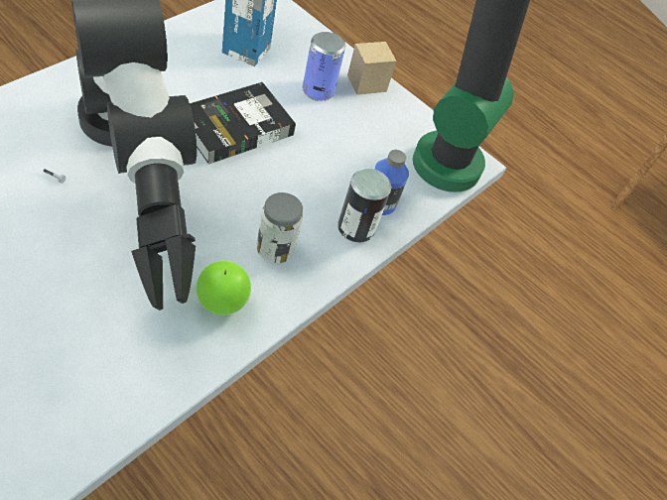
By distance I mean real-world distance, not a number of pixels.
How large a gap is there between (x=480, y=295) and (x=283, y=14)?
3.827 feet

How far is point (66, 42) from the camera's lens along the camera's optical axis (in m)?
2.64

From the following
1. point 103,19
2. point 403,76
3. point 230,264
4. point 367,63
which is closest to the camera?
point 103,19

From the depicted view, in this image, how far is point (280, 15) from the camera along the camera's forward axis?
60.19 inches

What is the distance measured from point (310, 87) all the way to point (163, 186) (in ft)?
1.56

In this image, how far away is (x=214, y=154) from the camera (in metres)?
1.23

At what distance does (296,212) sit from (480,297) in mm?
1350

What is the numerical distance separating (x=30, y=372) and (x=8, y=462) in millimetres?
126

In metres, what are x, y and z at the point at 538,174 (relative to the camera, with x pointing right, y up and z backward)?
(0.777, 0.288, -2.680)

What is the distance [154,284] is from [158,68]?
313mm

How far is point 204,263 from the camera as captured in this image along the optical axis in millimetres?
1116

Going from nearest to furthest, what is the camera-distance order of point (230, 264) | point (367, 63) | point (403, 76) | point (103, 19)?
point (103, 19) → point (230, 264) → point (367, 63) → point (403, 76)

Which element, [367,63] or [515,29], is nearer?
[515,29]

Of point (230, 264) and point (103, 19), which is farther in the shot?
point (230, 264)

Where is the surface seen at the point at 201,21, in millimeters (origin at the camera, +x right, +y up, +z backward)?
(-276, 480, -1469)

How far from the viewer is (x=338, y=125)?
1.36m

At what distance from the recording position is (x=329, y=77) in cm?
133.9

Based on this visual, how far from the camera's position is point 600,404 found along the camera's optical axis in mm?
2132

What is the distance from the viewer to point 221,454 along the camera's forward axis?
6.005 ft

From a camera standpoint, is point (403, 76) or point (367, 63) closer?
point (367, 63)

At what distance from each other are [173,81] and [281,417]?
0.98m

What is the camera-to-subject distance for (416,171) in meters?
1.32

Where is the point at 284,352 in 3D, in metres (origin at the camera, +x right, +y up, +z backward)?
(-0.143, -0.299, -2.039)
